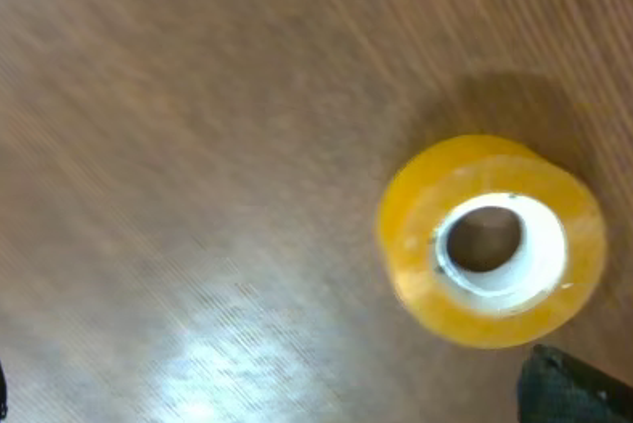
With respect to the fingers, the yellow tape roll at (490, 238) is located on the right.
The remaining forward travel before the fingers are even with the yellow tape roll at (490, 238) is 6.1 centimeters.
